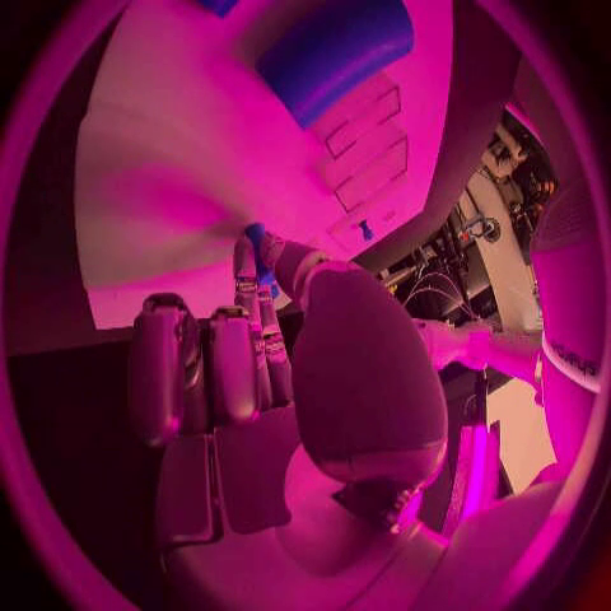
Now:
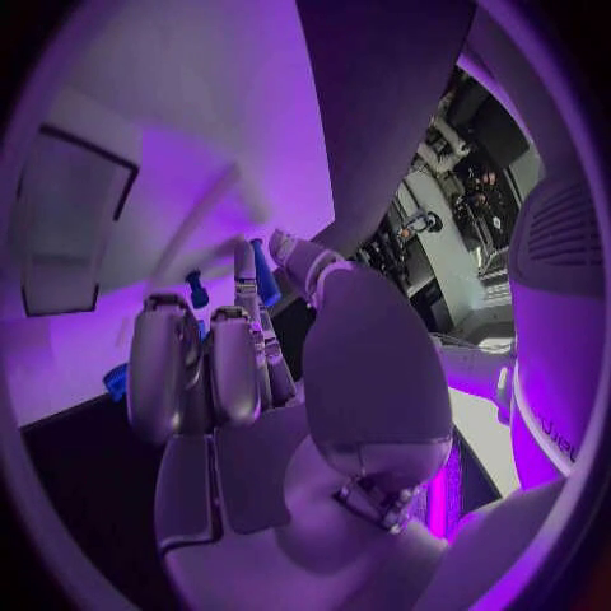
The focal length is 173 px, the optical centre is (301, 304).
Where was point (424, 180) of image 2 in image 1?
[484, 183]
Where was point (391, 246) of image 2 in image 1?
[453, 243]
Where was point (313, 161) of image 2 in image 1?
[428, 176]
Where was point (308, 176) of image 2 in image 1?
[423, 183]
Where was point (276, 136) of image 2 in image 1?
[422, 165]
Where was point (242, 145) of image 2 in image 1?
[412, 167]
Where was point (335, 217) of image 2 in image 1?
[423, 209]
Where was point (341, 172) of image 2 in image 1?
[435, 182]
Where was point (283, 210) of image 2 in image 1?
[407, 199]
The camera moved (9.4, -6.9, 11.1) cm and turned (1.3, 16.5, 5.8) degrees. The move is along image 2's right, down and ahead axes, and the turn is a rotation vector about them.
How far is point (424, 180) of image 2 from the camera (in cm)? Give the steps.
Same point in image 1: (484, 183)
Lens distortion: too large to triangulate
Depth ≈ 202.6 cm
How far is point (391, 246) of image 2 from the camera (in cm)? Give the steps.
Same point in image 1: (453, 243)
Lens distortion: too large to triangulate
Depth ≈ 55.4 cm
